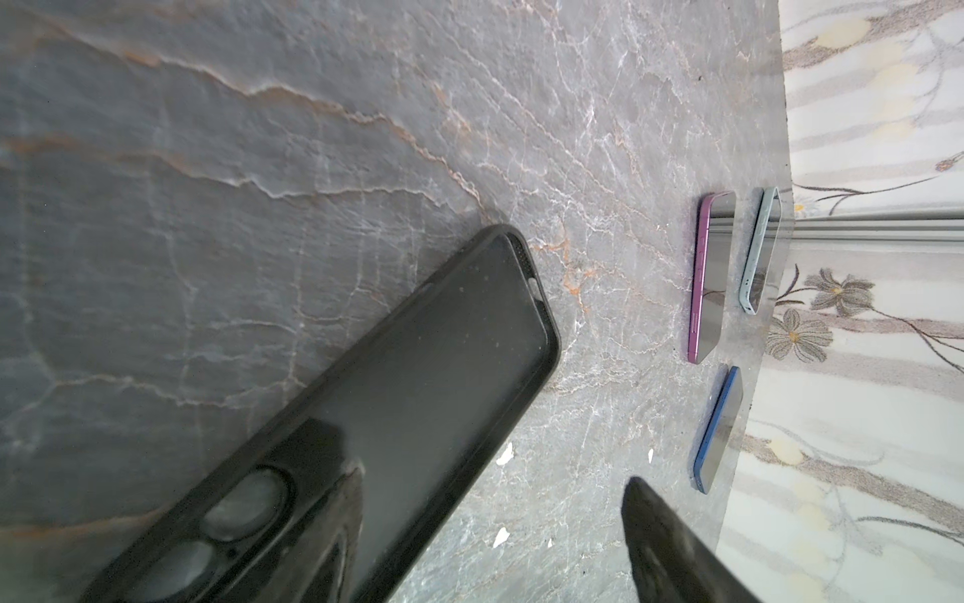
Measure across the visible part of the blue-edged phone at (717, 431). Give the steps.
True size ≈ 15.0 cm
Edge pixels: (698, 487), (739, 371)
Size in pixels = sqrt((739 - 698)^2 + (487 - 371)^2) = 123 px
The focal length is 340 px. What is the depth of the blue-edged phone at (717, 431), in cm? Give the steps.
Distance from the camera = focal length * true size / size in pixels = 340 * 15.0 / 123 = 41.5 cm
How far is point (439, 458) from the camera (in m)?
0.13
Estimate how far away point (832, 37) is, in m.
0.42
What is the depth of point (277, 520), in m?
0.09
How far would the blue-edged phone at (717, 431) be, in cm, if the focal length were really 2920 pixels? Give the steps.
Distance from the camera = focal length * true size / size in pixels = 2920 * 15.0 / 123 = 356.1 cm
